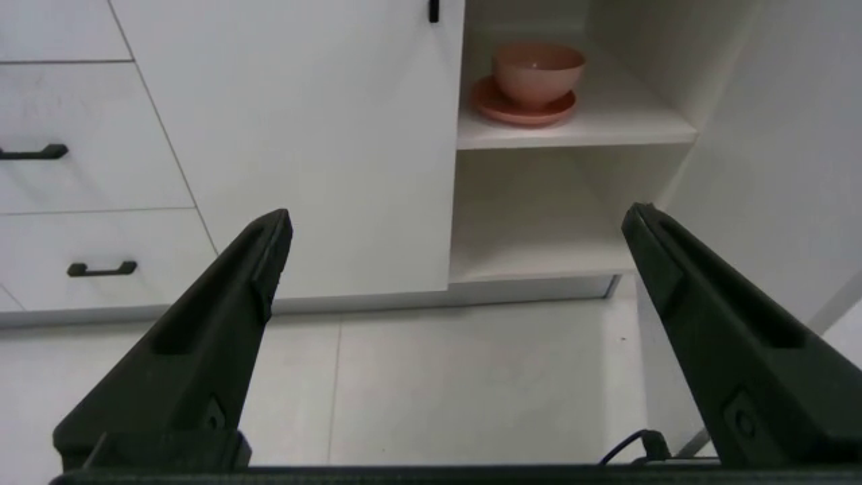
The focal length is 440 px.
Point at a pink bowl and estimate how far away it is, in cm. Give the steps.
Position in the image: (525, 73)
Edges: (494, 76), (579, 76)
Size in the image = 579 - 494 = 85 px
Physical size ≈ 12.4 cm
Depth = focal length * physical size / size in the image = 440 * 12.4 / 85 = 64.2 cm
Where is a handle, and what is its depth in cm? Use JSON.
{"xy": [76, 271], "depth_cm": 69.8}
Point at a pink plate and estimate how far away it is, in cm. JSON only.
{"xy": [492, 103], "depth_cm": 68.7}
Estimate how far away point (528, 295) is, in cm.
91.1
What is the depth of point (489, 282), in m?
0.877
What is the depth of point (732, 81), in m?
0.590
